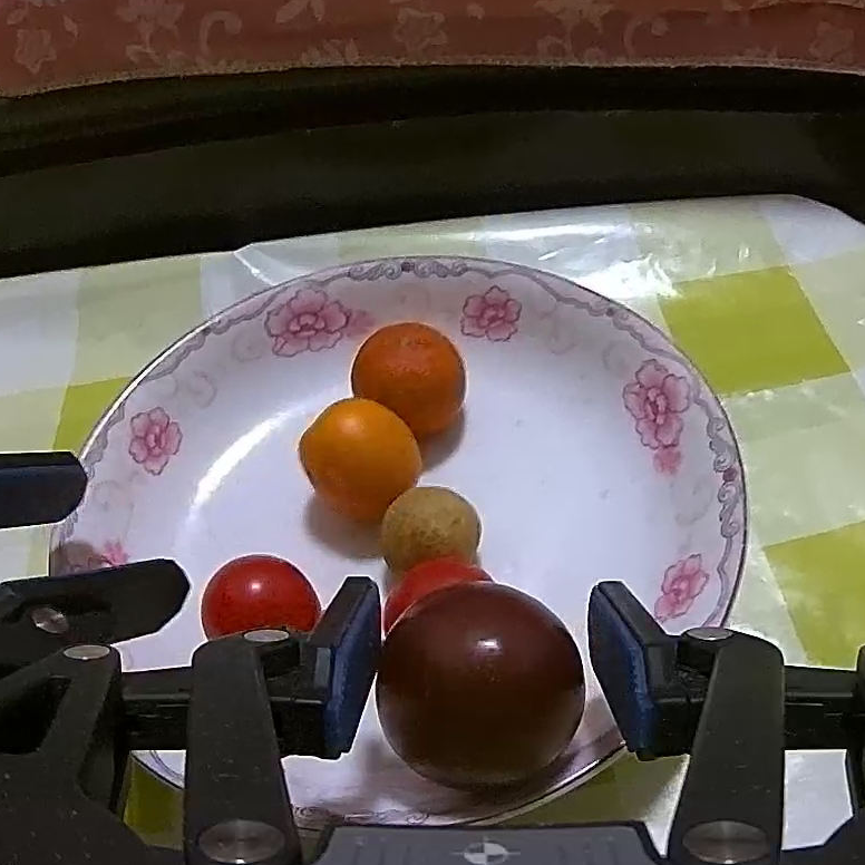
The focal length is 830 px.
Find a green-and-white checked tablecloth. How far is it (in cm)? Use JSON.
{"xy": [851, 392], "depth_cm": 25.4}
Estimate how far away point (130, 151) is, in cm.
30.5
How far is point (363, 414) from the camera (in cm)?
22.5
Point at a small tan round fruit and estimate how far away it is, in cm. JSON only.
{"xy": [430, 528], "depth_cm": 20.4}
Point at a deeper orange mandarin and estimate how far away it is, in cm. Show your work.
Location: (406, 376)
Opposite edges: (366, 340), (460, 409)
Size in pixels = √((460 − 366)² + (409 − 340)²) = 117 px
Real size ≈ 3.4 cm
Distance = focal length × real size / size in pixels = 830 × 3.4 / 117 = 24.1 cm
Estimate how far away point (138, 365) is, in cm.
28.7
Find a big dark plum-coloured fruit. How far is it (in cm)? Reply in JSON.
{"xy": [480, 684], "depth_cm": 13.9}
